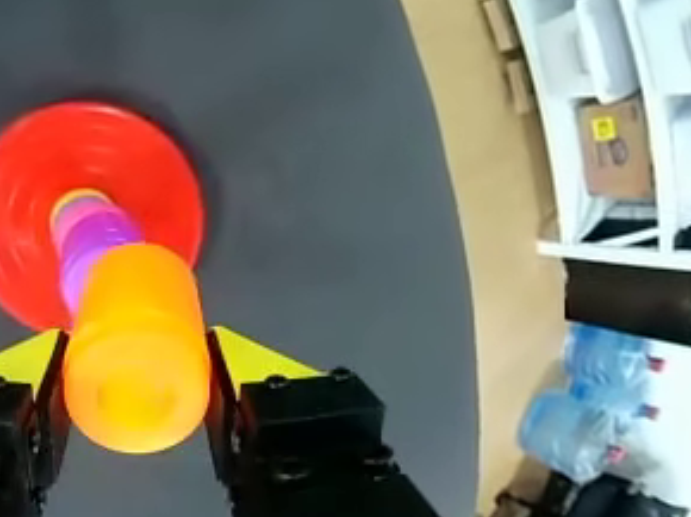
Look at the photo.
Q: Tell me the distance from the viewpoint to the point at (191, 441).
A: 39.9 centimeters
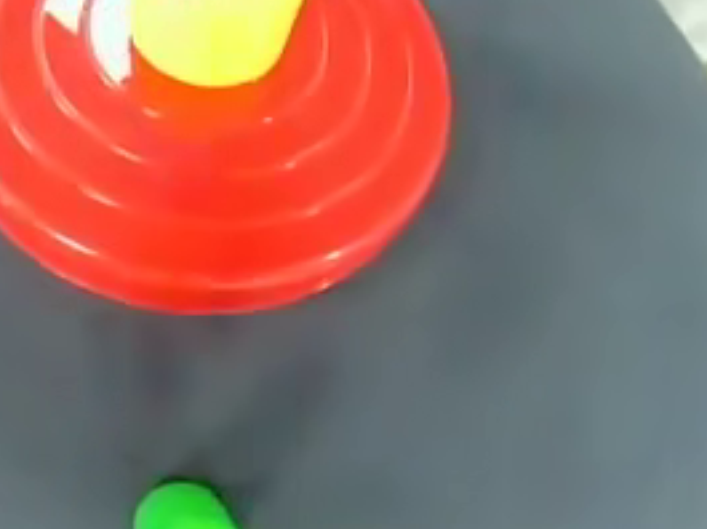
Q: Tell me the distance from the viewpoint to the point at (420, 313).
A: 19.2 centimeters
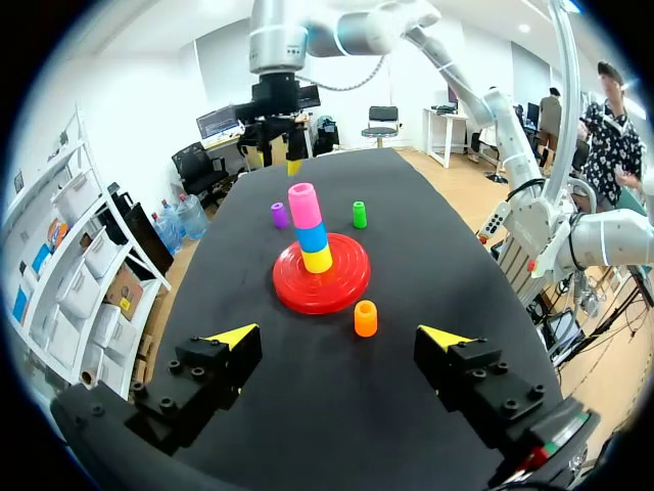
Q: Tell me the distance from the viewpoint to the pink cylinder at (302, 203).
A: 27.5 centimeters
